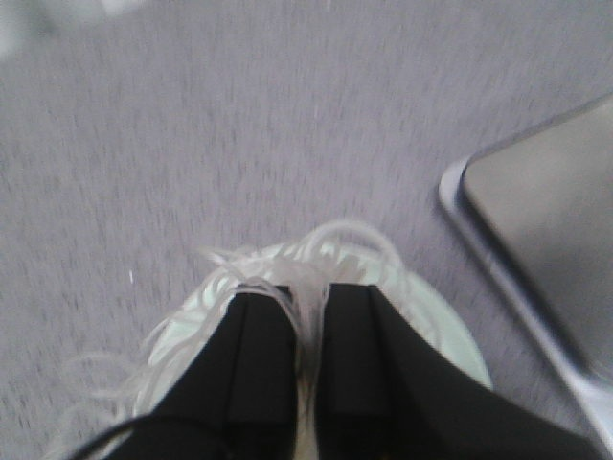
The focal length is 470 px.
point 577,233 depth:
26.2 centimeters
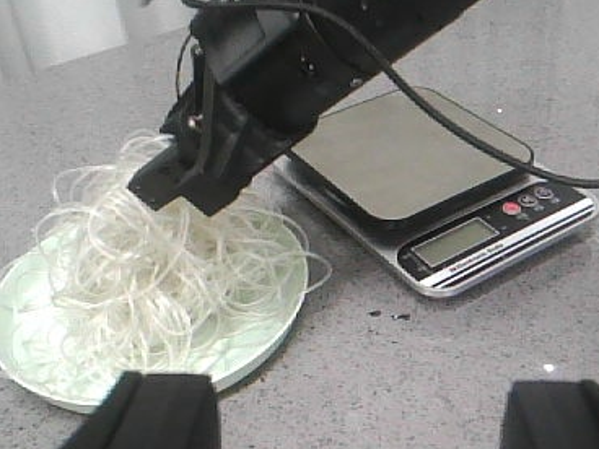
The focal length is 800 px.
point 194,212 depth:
44.8 centimeters
